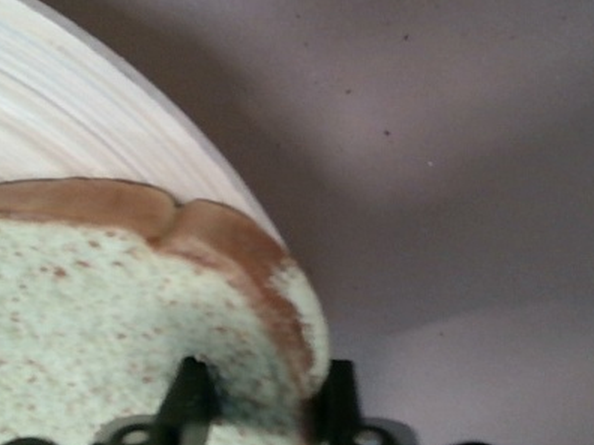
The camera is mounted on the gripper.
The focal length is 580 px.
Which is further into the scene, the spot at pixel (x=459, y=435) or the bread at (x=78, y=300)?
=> spot at pixel (x=459, y=435)
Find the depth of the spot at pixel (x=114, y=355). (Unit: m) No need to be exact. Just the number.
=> 0.16
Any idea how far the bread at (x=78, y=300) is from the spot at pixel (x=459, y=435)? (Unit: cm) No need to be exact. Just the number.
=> 15
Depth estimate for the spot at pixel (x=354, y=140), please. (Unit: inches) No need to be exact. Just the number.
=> 7
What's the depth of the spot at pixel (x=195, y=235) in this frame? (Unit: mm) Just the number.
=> 135
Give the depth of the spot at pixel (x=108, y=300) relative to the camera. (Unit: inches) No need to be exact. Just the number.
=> 6
